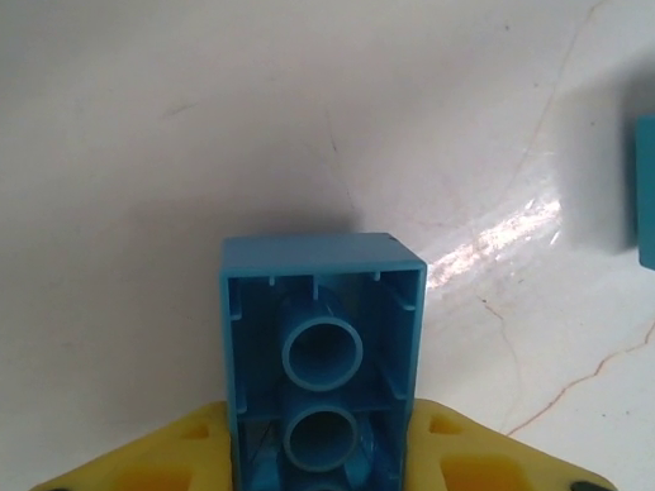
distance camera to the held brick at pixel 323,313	7.8 centimetres
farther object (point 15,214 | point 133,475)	Point 15,214
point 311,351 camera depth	8.6 centimetres
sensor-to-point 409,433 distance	8.0 centimetres
